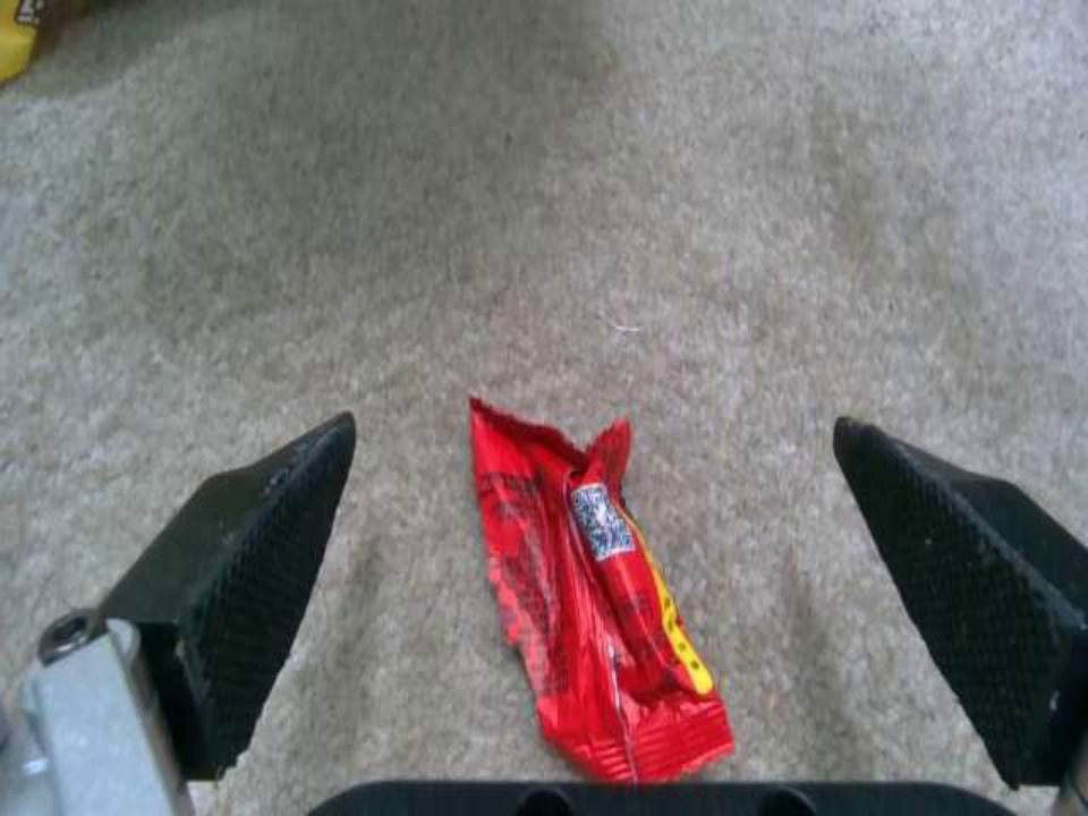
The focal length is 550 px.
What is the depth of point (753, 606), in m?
0.16
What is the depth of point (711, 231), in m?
0.21
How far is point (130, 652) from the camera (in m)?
0.06
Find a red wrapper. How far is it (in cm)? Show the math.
Location: (629, 704)
Opposite edges: (501, 613), (654, 561)
Size in the image = √((654 - 501)² + (613 - 561)²) = 162 px
Real size ≈ 4.0 cm
Depth = focal length × real size / size in the image = 550 × 4.0 / 162 = 13.6 cm
